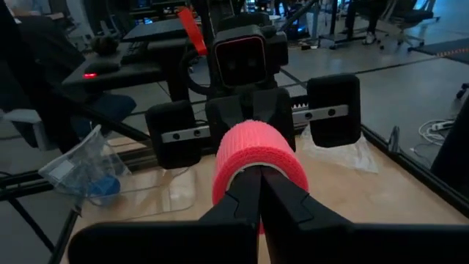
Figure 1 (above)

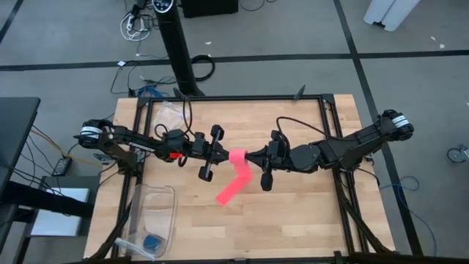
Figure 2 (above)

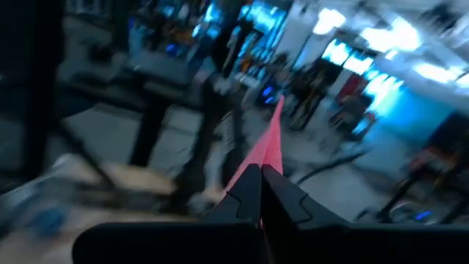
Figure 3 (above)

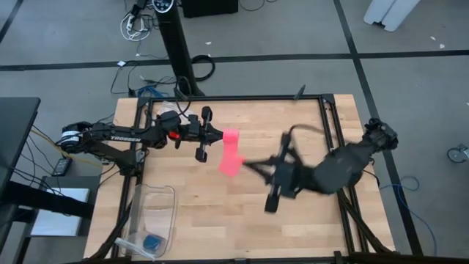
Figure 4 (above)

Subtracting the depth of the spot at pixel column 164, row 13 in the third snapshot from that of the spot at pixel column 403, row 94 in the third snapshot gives 1191 millimeters.
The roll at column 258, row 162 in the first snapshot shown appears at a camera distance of 108 millimeters.
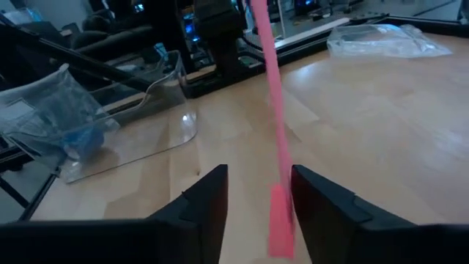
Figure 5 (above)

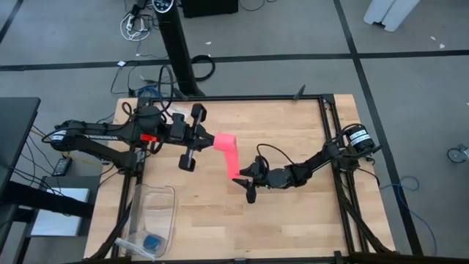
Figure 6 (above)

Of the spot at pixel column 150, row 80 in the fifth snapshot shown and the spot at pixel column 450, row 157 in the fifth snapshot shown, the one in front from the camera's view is the spot at pixel column 450, row 157 in the fifth snapshot shown.
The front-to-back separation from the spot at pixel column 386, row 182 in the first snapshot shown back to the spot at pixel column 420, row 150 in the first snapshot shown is 1259 millimeters.
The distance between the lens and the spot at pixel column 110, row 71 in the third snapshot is 1037 millimeters.
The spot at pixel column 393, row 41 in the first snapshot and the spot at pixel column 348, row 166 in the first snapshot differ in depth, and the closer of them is the spot at pixel column 348, row 166 in the first snapshot.
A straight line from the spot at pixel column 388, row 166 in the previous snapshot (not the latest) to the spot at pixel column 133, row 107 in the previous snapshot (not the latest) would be 455 millimeters long.
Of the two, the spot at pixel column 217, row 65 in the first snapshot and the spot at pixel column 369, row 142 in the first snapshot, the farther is the spot at pixel column 369, row 142 in the first snapshot.
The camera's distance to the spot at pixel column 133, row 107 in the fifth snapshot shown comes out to 493 millimeters.
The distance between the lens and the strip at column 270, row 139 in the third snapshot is 126 millimeters.
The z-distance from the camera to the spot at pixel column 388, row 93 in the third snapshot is 4650 millimeters.
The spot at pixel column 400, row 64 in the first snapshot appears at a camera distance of 3242 millimeters.
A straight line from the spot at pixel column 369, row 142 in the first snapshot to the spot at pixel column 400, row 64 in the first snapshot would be 3372 millimeters long.
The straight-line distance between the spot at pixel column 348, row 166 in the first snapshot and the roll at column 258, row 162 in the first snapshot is 523 millimeters.
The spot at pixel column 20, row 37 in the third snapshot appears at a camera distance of 418 millimeters.
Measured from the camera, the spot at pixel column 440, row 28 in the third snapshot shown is 4061 millimeters away.
